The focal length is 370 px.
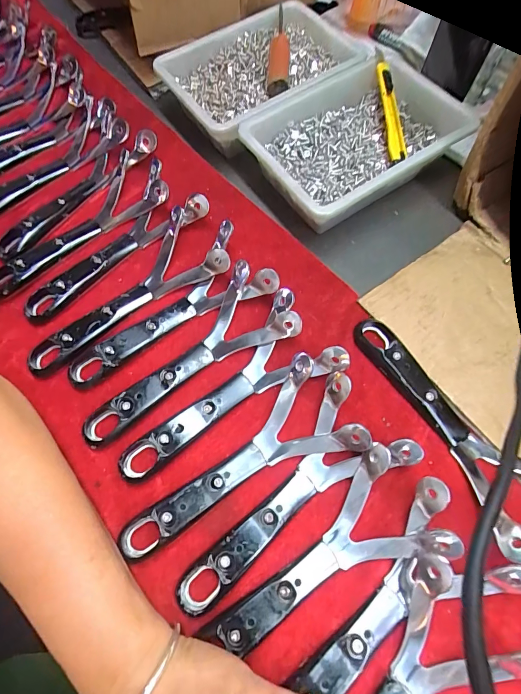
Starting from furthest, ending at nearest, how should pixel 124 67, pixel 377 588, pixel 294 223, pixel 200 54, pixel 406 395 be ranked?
pixel 124 67 → pixel 200 54 → pixel 294 223 → pixel 406 395 → pixel 377 588

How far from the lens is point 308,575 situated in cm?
26.4

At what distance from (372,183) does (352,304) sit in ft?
0.371

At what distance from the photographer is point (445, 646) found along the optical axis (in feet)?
0.817

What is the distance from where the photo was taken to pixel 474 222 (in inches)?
14.69

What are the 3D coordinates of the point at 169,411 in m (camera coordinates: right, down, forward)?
(-0.079, 0.057, 0.322)

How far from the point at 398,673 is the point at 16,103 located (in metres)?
0.693

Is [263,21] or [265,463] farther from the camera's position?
[263,21]

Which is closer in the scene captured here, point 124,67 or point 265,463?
point 265,463

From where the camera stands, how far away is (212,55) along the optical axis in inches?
17.34

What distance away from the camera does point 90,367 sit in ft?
1.094

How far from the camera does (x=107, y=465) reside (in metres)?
0.301

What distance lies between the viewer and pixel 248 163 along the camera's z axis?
0.429 metres

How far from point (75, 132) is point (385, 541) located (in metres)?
0.537

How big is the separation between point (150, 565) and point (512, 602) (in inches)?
10.20

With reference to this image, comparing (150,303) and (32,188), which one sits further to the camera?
(32,188)

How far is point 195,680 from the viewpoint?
20.4 cm

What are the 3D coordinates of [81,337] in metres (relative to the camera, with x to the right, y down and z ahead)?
(-0.161, -0.009, 0.332)

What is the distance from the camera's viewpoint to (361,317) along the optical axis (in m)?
0.345

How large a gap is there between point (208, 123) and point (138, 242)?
14.6cm

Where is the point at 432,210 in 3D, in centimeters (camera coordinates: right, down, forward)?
(18.4, -14.7, 39.7)

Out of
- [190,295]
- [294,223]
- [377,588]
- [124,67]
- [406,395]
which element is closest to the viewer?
[377,588]

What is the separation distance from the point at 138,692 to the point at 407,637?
0.567 ft
